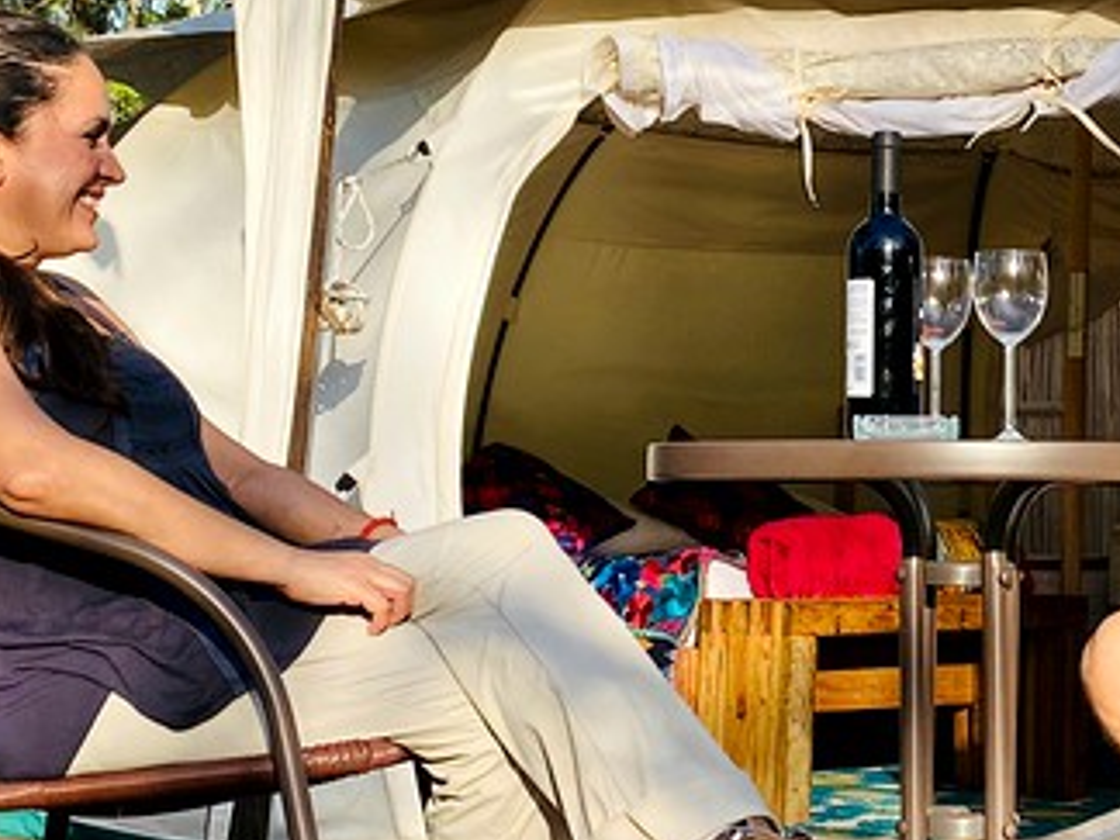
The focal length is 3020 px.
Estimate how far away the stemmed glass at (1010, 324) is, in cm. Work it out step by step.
Edges: (1011, 248), (1011, 442)
Actual size ≈ 21.5 cm
Size in pixels = 442 − 248 = 194 px
Depth = focal length × actual size ÷ size in pixels = 3020 × 21.5 ÷ 194 = 334.7 cm
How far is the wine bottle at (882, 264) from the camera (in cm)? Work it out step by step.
Edges: (884, 131), (882, 417)
Actual size ≈ 34.8 cm
Size in pixels = √((884 − 882)² + (417 − 131)²) = 286 px
Depth = focal length × actual size ÷ size in pixels = 3020 × 34.8 ÷ 286 = 367.5 cm
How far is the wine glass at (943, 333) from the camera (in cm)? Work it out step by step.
Edges: (946, 255), (946, 414)
Actual size ≈ 17.8 cm
Size in pixels = 414 − 255 = 159 px
Depth = focal length × actual size ÷ size in pixels = 3020 × 17.8 ÷ 159 = 338.1 cm
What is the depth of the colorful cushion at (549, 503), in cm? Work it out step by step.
Edges: (463, 465), (622, 533)
Actual size ≈ 38.9 cm
Size in pixels = √((622 − 463)² + (533 − 465)²) = 173 px
Depth = focal length × actual size ÷ size in pixels = 3020 × 38.9 ÷ 173 = 679.1 cm
